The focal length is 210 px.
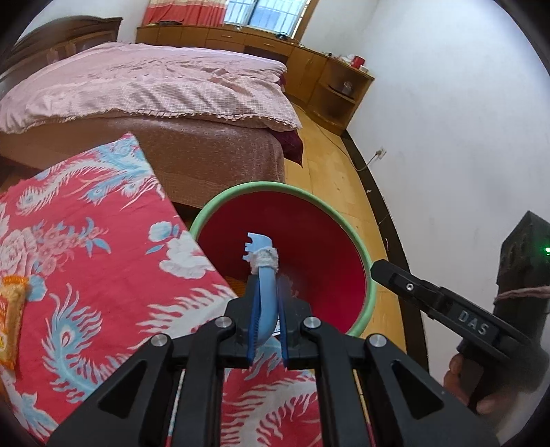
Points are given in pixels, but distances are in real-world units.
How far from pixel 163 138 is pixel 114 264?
0.516 m

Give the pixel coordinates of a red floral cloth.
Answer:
(86,241)

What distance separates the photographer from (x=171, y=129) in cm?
51.6

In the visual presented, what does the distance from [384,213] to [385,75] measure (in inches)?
52.75

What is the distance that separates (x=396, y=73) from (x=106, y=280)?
2.099 meters

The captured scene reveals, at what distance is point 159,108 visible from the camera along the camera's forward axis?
0.501 meters

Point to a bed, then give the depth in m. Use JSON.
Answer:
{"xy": [155, 86], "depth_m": 0.508}

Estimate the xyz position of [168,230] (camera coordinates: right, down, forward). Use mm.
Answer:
(-102, 3, 189)

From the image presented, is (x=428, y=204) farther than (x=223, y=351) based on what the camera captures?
Yes

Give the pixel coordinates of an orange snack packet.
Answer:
(12,319)

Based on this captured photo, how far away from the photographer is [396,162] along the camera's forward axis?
47.91 inches

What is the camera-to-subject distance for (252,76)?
85.1 centimetres

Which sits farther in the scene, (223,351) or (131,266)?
(131,266)

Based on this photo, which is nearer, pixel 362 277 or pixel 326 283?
pixel 362 277

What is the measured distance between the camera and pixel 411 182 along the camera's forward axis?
1.060 metres

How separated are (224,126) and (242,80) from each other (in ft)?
0.886

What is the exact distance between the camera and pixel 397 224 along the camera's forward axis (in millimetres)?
1131

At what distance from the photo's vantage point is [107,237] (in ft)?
0.520

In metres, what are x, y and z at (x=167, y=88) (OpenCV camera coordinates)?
(-0.343, -0.452, 0.515)

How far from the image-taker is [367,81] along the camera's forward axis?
1618 millimetres
